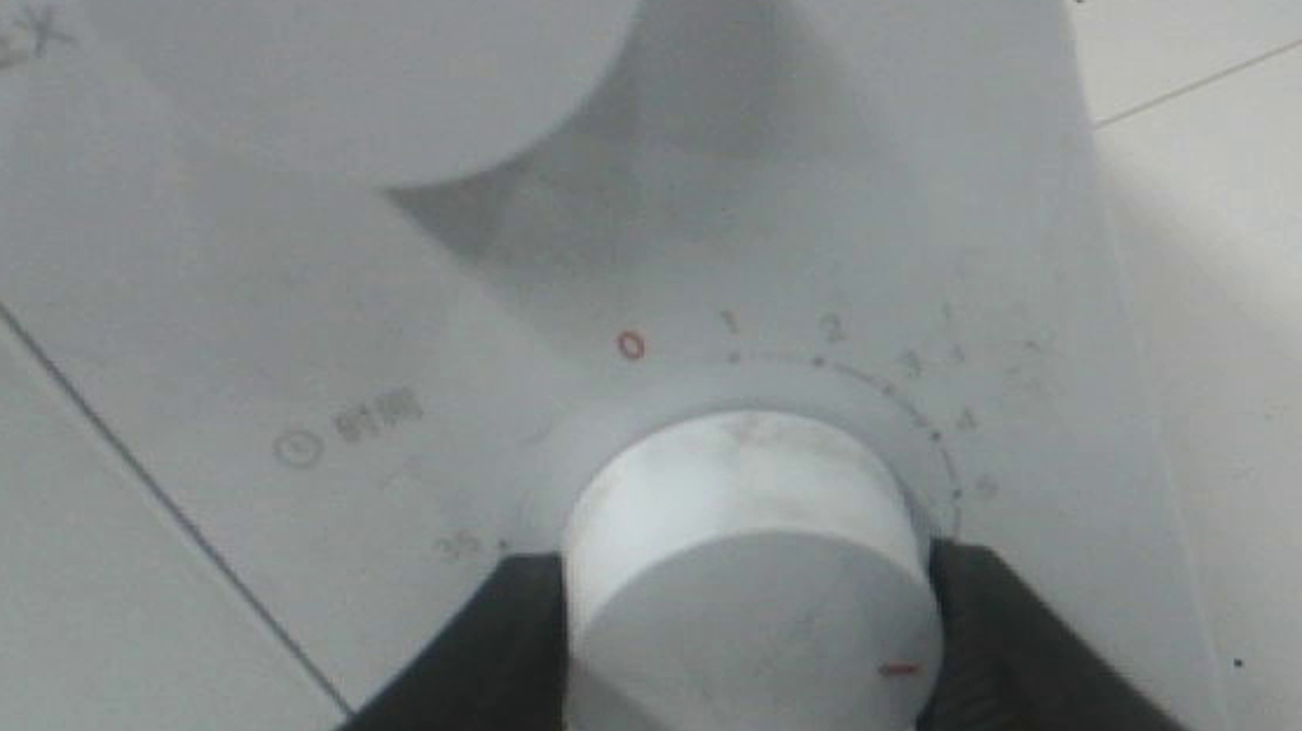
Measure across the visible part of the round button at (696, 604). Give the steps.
True size ≈ 3.3 cm
Endpoints: (569, 609), (932, 596)
Size in pixels = √((932 - 569)² + (609 - 596)²) = 363 px
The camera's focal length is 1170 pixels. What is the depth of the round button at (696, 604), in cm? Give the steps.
Depth = focal length · true size / size in pixels = 1170 · 3.3 / 363 = 10.6 cm
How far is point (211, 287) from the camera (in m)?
0.102
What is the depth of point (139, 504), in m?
0.112
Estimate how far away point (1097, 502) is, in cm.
13.1
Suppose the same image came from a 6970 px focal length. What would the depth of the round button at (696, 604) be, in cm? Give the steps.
Depth = focal length · true size / size in pixels = 6970 · 3.3 / 363 = 63.4 cm
